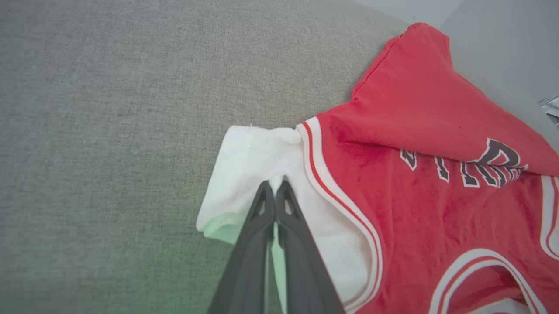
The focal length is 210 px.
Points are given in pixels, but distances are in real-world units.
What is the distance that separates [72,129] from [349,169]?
165mm

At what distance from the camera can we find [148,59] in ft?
0.478

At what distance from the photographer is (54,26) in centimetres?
13.7

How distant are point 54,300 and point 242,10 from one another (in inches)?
8.98

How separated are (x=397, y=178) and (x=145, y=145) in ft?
0.538

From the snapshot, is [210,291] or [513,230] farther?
[513,230]

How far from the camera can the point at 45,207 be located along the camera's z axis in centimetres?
9.7

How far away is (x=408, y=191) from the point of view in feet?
0.489

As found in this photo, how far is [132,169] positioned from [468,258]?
23.0 centimetres

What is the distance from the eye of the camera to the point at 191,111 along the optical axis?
13.8 centimetres

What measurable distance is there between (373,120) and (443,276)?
4.46 inches

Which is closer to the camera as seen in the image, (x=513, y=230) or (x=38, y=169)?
(x=38, y=169)

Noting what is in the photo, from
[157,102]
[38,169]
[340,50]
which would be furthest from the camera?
[340,50]

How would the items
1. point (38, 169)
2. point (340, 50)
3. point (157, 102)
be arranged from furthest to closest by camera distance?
point (340, 50)
point (157, 102)
point (38, 169)

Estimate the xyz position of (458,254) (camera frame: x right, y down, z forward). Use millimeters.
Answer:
(128, 74, 145)

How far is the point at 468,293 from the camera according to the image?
13.8 cm

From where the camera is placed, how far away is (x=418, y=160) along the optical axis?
16.1cm

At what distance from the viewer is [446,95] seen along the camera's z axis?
0.643 feet

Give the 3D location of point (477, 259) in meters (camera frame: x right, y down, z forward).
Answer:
(0.146, 0.080, 0.147)

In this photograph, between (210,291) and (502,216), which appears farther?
(502,216)

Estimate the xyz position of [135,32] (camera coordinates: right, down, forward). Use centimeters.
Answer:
(-10.5, -8.7, 15.3)

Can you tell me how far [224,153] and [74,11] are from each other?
15.9 centimetres

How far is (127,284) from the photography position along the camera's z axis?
0.326ft
